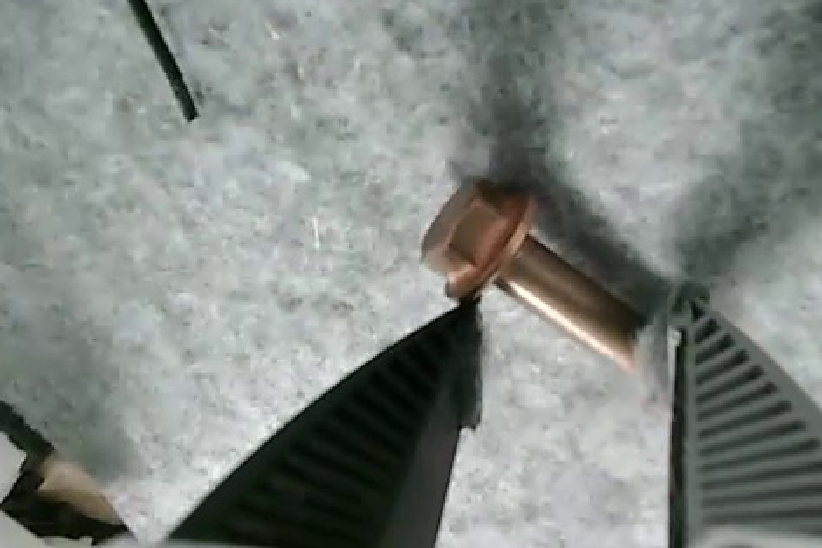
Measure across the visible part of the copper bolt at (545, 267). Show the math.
Physical size ≈ 3.2 cm
Edge pixels: (434, 222), (618, 297)
Apparent size = √((618 - 434)² + (297 - 222)²) = 199 px
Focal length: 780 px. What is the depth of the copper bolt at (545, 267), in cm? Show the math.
Distance = focal length × physical size / apparent size = 780 × 3.2 / 199 = 12.5 cm
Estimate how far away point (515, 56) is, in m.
0.107
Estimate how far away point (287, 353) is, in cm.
15.8
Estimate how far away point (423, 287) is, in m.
0.137
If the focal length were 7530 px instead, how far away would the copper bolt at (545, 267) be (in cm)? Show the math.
Distance = focal length × physical size / apparent size = 7530 × 3.2 / 199 = 121.1 cm
